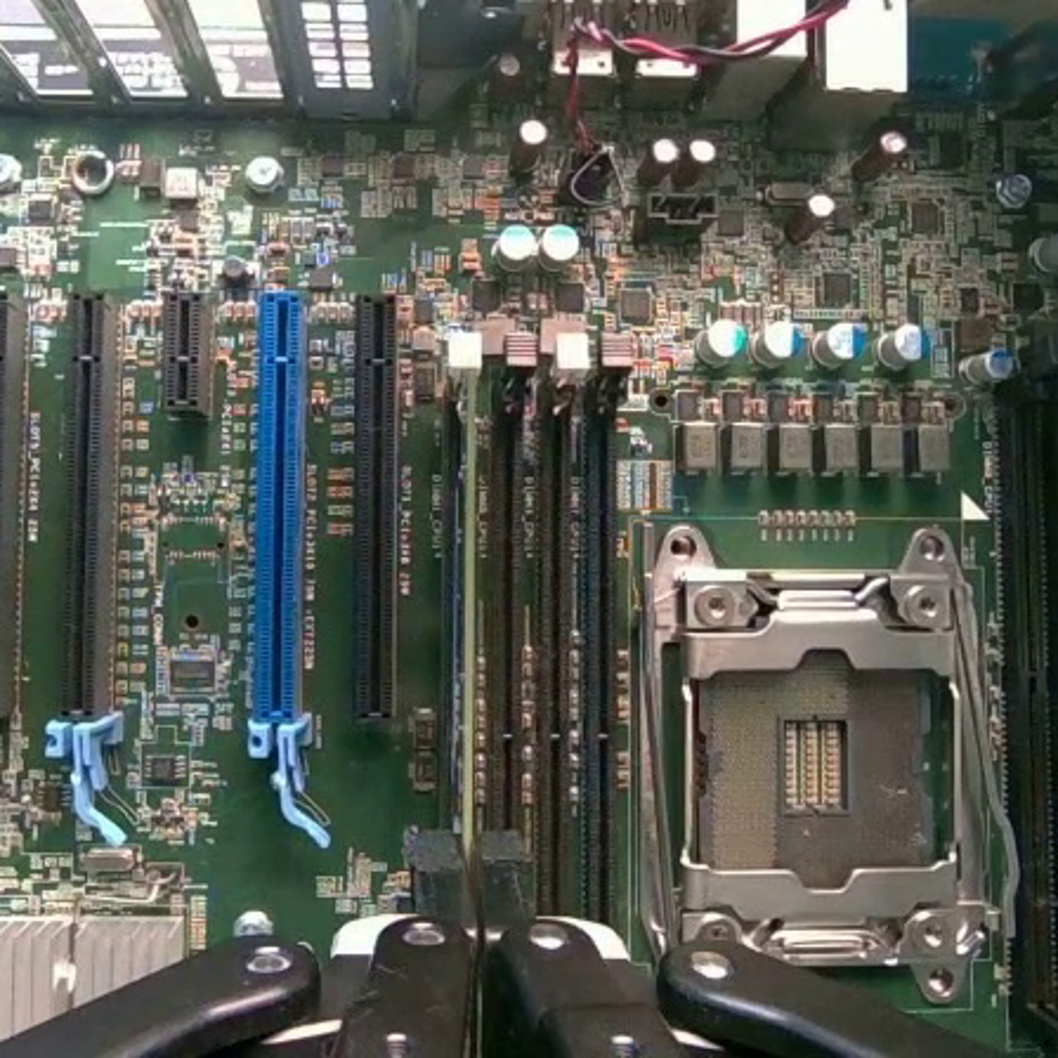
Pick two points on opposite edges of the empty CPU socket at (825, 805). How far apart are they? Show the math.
True size: about 8.4 cm
Edge pixels: (807, 569), (838, 962)
Size in the image = sqrt((838 - 807)^2 + (962 - 569)^2) = 394 px
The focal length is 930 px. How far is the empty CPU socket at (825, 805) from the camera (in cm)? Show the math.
Distance from the camera = focal length * true size / size in the image = 930 * 8.4 / 394 = 19.8 cm
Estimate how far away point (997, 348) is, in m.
0.21
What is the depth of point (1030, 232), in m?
0.21
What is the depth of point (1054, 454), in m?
0.21
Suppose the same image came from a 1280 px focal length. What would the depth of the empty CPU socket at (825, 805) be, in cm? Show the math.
Distance from the camera = focal length * true size / size in the image = 1280 * 8.4 / 394 = 27.3 cm
